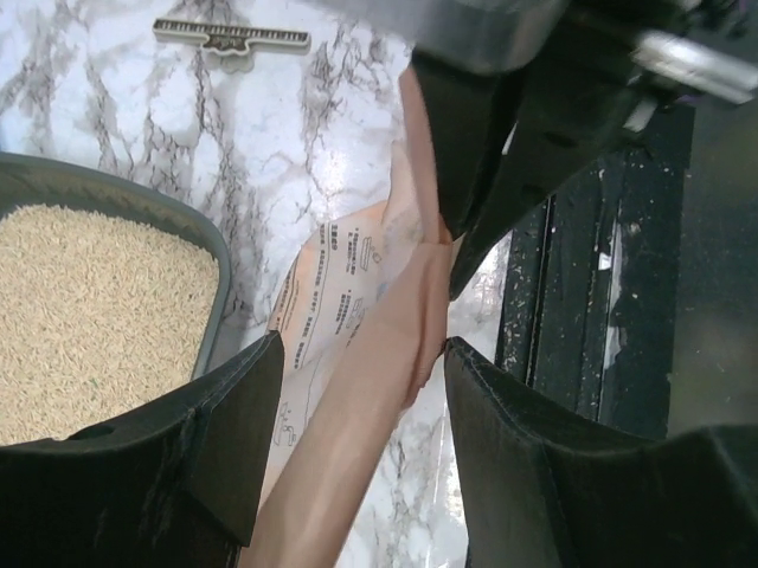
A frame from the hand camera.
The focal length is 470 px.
<question>Horizontal alignment with the litter box @ <71, 187> requires moving which way, left or right? Tell me briefly.</question>
<answer>From what I can see, left.</answer>
<question>Do you know how far the fingertips are from the bag @ <355, 355>? Tell me briefly.</question>
<answer>0.007 m away.</answer>
<question>From the fingertips, how far forward (along the gripper axis) is the litter box @ <71, 187>? Tell me briefly.</question>
<answer>Roughly 0.232 m ahead of the tips.</answer>
